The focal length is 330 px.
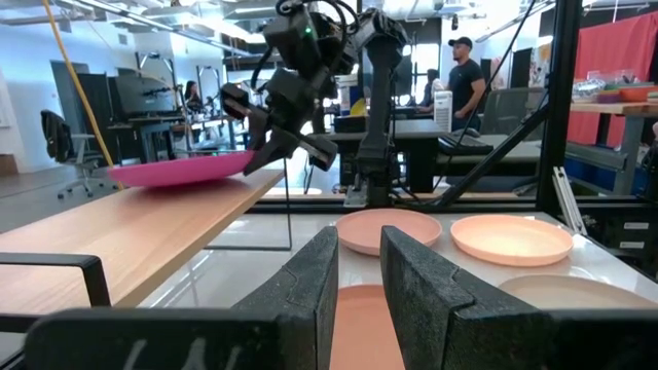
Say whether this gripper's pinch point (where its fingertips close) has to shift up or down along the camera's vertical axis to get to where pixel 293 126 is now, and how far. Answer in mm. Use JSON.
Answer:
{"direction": "up", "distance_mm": 104}

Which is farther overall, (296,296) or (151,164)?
(151,164)

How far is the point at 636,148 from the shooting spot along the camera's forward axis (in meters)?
1.92

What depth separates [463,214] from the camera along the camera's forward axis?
2.421 feet

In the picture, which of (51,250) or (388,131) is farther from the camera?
(388,131)

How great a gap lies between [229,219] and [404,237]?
0.932 feet

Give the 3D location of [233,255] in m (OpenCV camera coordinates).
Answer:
(-0.172, 0.118, 0.584)

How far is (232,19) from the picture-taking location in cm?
487.5

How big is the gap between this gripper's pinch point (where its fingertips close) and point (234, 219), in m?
0.28

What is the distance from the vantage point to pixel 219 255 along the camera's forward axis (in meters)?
0.59

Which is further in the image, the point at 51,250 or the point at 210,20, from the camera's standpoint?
the point at 210,20

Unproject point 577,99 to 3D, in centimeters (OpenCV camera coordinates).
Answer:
(179.8, -65.4, 240.9)

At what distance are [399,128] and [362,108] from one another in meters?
0.17

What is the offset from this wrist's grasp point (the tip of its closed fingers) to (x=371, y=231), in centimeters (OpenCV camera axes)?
(6.7, 6.4, 53.2)

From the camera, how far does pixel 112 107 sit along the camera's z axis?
3.66 m

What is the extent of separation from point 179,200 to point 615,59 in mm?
3907

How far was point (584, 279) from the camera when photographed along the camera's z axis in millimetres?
436

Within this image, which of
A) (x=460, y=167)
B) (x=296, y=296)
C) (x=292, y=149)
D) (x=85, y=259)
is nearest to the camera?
(x=296, y=296)

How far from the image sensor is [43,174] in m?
4.98

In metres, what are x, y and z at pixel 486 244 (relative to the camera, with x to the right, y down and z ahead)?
(0.269, 0.097, 0.575)

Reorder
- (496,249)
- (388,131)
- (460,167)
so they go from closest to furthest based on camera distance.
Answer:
1. (496,249)
2. (388,131)
3. (460,167)

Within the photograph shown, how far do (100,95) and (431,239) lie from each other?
4.46 m

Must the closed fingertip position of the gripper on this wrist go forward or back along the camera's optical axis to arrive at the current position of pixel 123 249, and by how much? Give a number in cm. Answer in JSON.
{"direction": "forward", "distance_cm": 15.4}

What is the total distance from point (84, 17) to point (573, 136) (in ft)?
19.34

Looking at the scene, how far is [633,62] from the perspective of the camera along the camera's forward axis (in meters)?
2.93

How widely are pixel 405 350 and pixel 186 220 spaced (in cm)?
29.6

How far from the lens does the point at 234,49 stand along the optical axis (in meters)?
4.79
